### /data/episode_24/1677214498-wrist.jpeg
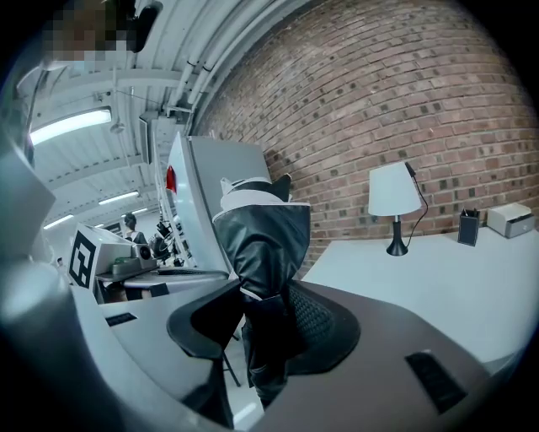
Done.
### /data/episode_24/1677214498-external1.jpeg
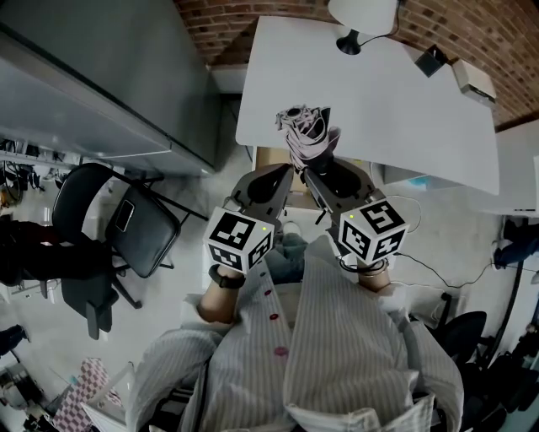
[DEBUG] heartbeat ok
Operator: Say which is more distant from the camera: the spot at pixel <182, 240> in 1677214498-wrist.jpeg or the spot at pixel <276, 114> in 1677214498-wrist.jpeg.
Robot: the spot at pixel <182, 240> in 1677214498-wrist.jpeg
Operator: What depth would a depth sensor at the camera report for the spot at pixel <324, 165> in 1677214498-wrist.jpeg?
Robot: 25.7 inches
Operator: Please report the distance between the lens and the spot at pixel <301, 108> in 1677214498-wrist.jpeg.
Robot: 24.2 inches
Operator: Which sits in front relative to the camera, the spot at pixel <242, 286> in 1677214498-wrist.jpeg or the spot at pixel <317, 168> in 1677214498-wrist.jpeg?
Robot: the spot at pixel <242, 286> in 1677214498-wrist.jpeg
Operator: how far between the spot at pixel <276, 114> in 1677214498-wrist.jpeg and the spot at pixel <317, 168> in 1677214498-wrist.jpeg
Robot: 18.8 inches
